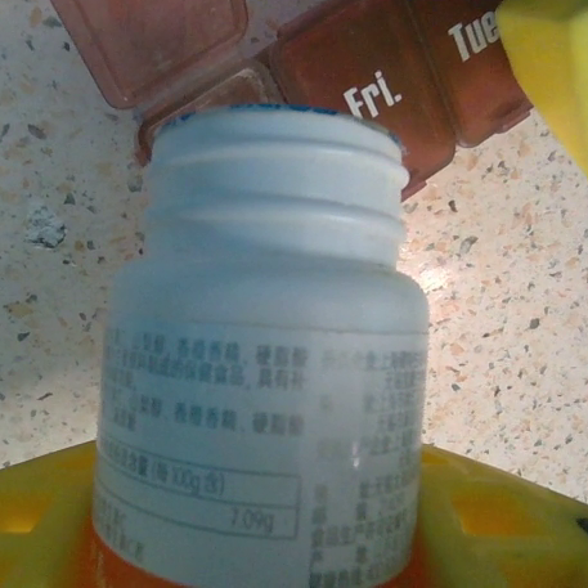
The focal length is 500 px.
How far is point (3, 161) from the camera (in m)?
0.101
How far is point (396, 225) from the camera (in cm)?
6.4
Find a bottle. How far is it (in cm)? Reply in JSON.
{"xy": [264, 368], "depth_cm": 5.3}
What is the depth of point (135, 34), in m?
0.076
